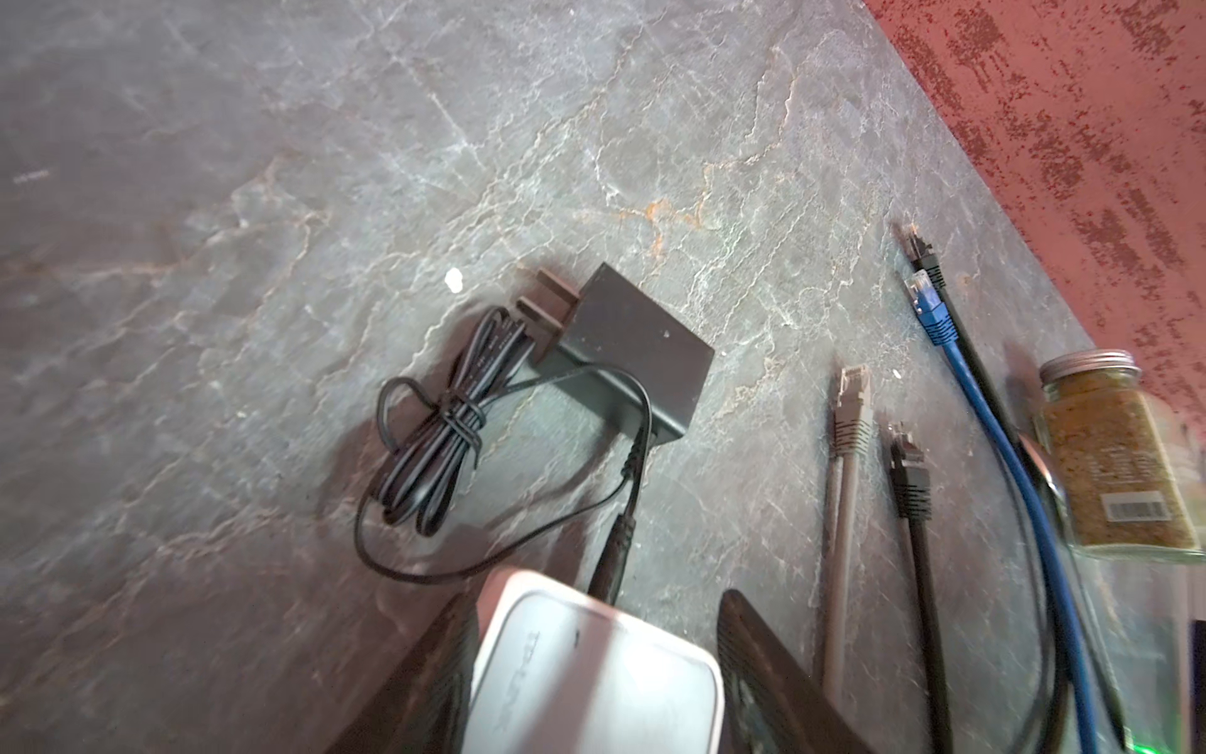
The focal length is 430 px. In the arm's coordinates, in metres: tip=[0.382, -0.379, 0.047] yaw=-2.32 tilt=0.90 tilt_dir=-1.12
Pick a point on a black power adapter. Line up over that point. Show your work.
Black power adapter: at (627, 346)
Spot straight below the gripper: (594, 620)
Offset right in the picture: about 0.017 m
Offset up in the picture: about 0.069 m
Picture right, in the arm's axes = (cos(yaw), sin(yaw)) = (cos(-2.32), sin(-2.32)) = (-0.681, -0.732)
Picture up, in the arm's axes = (-sin(yaw), cos(yaw)) = (0.732, -0.681)
Move = offset right * picture right + offset up * picture up = 0.017 * (-0.681, -0.732) + 0.069 * (0.732, -0.681) = (0.039, -0.059) m
Target = tip + move = (0.382, -0.379) + (0.039, -0.059) = (0.421, -0.438) m
Distance to move = sqrt(0.039^2 + (-0.059)^2) = 0.071 m
Lined up before moving (within 0.02 m)? 0.071 >= 0.02, so no
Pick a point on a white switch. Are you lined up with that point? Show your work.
White switch: at (588, 679)
Spot straight below the gripper: (594, 620)
Offset right in the picture: about -0.002 m
Offset up in the picture: about -0.009 m
Picture right, in the arm's axes = (cos(yaw), sin(yaw)) = (cos(-2.32), sin(-2.32)) = (-0.681, -0.732)
Picture up, in the arm's axes = (-sin(yaw), cos(yaw)) = (0.732, -0.681)
Move = offset right * picture right + offset up * picture up = -0.002 * (-0.681, -0.732) + (-0.009) * (0.732, -0.681) = (-0.005, 0.008) m
Target = tip + move = (0.382, -0.379) + (-0.005, 0.008) = (0.377, -0.371) m
Distance to move = sqrt((-0.005)^2 + 0.008^2) = 0.009 m
Lined up (within 0.02 m)? 0.009 < 0.02, so yes
